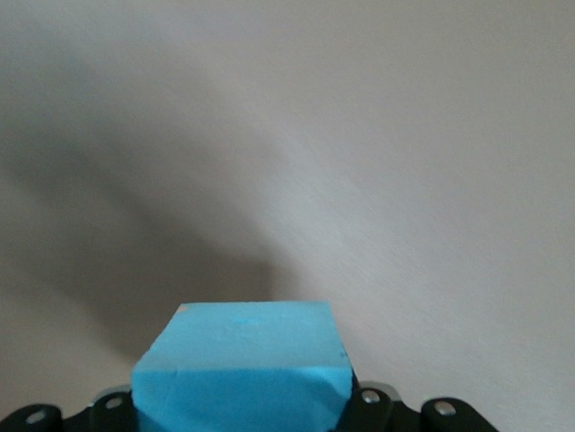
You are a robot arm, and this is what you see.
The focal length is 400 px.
From where the picture was taken, the light blue cube at (241, 358) is about 4.6 inches away.
From where the picture was taken, pixel (267, 268) is about 8.0 inches away.
From where the picture was taken, pixel (269, 69) is about 7.6 inches away.
From where the picture was taken, pixel (520, 289) is about 8.8 inches away.
From where the picture was taken, pixel (473, 40) is about 8.1 inches away.
From where the picture was taken, pixel (525, 84) is about 8.4 inches away.
Pixel (40, 156) has a depth from the camera of 7.2 inches.
